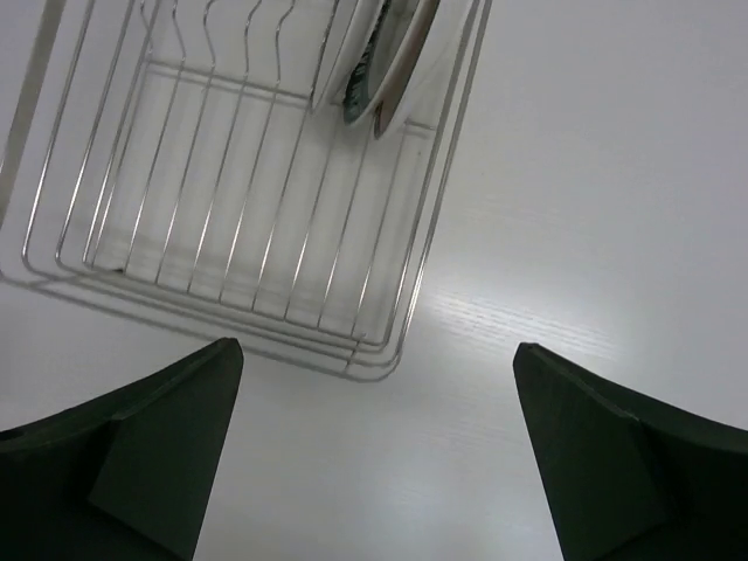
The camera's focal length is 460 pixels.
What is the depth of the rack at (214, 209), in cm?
43.8
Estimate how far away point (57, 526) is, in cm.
6.6
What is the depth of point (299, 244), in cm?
41.7
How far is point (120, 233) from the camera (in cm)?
42.5
